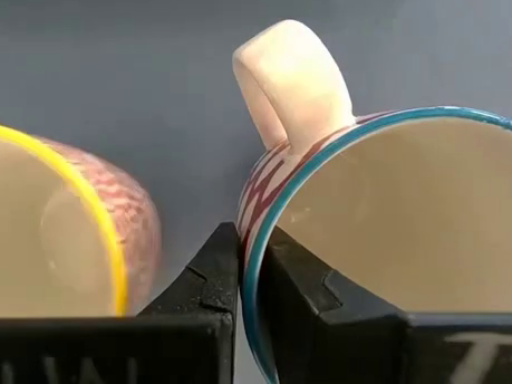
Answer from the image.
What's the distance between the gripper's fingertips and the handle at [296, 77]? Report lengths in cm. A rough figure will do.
About 5 cm
